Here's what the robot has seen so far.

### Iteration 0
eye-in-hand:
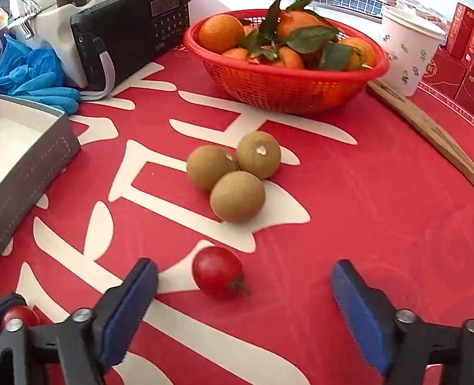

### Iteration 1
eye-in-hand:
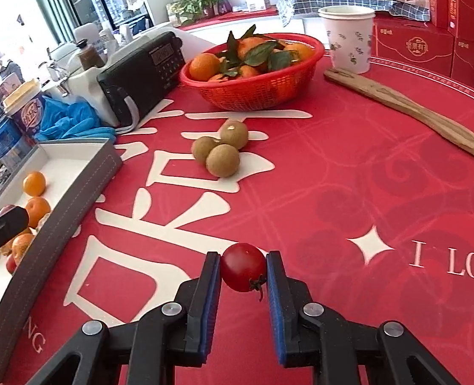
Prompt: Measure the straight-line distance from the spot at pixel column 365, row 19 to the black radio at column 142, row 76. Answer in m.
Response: 0.293 meters

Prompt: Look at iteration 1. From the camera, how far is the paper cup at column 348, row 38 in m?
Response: 0.250 meters

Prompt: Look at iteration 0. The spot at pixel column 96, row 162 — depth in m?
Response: 0.165 meters

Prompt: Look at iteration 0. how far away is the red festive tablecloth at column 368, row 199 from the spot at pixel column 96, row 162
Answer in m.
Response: 0.182 meters

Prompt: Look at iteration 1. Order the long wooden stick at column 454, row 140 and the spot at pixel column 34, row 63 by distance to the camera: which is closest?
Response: the long wooden stick at column 454, row 140

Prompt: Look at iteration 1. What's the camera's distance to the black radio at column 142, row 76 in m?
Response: 0.316 meters

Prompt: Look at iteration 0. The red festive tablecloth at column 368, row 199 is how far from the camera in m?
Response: 0.144 meters

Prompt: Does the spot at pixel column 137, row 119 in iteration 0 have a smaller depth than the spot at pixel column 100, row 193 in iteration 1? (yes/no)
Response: yes

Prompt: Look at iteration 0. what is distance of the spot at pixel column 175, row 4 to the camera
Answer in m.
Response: 0.241 meters

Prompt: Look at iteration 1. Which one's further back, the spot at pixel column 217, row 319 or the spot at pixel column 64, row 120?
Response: the spot at pixel column 64, row 120

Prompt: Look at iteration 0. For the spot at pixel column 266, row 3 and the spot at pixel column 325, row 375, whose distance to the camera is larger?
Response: the spot at pixel column 266, row 3

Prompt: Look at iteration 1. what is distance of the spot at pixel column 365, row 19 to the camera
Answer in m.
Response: 0.229 meters

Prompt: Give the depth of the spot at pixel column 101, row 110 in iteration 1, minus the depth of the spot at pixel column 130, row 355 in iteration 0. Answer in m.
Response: 0.223 meters

